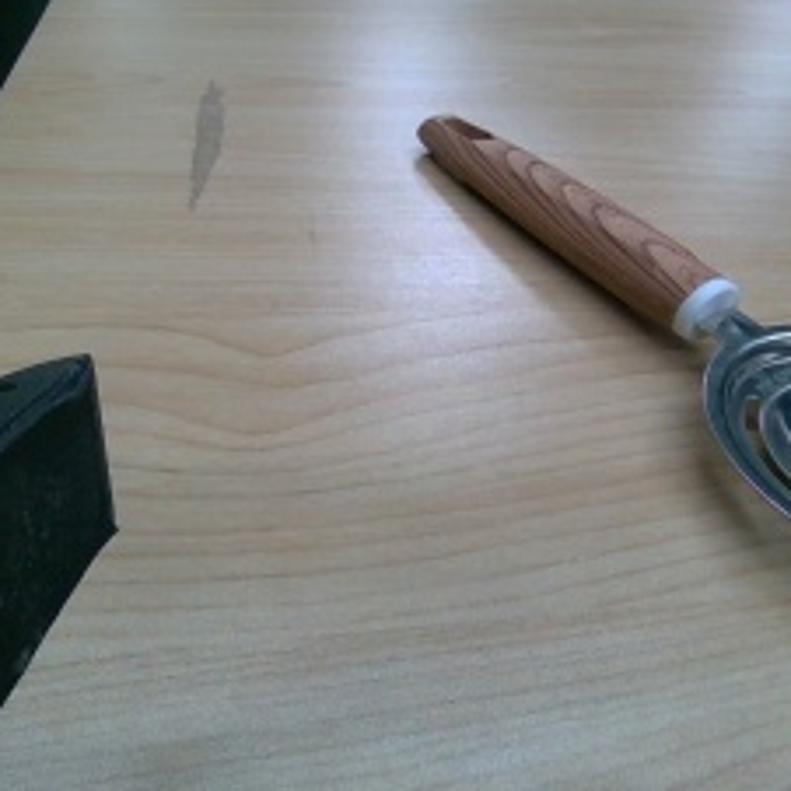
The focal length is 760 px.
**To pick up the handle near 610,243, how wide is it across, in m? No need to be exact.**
0.02

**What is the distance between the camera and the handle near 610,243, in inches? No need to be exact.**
8

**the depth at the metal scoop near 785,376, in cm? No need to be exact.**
17

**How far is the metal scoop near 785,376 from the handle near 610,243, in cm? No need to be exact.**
5

